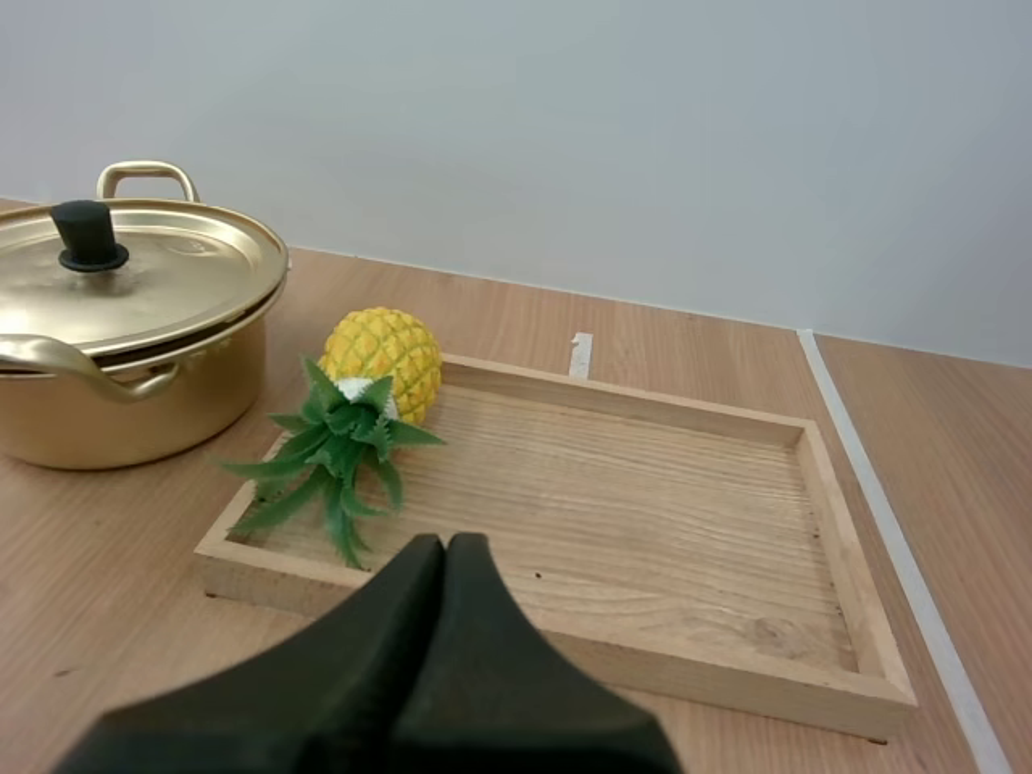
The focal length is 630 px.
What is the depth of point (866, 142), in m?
0.39
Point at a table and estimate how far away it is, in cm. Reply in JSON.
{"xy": [97, 532], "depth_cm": 25.9}
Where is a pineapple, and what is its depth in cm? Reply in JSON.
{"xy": [382, 358], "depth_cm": 27.5}
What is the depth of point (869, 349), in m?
0.46
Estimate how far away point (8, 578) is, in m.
0.24
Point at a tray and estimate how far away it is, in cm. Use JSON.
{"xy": [645, 516], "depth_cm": 29.0}
